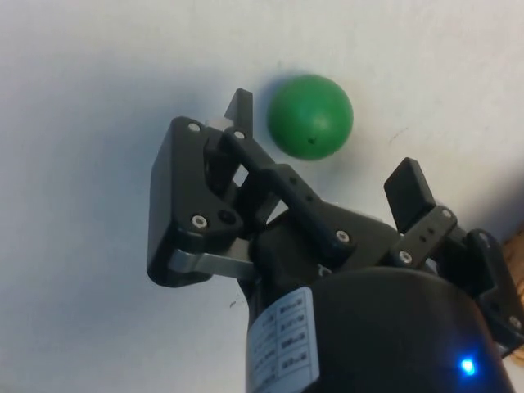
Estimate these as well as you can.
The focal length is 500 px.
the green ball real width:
4.2 centimetres
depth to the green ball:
24.0 centimetres
